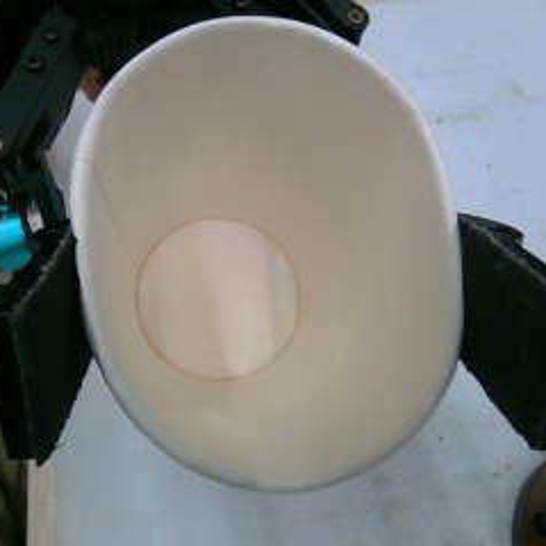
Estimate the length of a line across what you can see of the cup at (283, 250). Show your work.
True size ~ 7.4 cm
Endpoints: (82, 279), (456, 227)
Apparent size = sqrt((456 - 82)**2 + (279 - 227)**2) = 378 px
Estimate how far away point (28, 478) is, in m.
0.23
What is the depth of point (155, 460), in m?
0.23
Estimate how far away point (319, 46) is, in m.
0.10
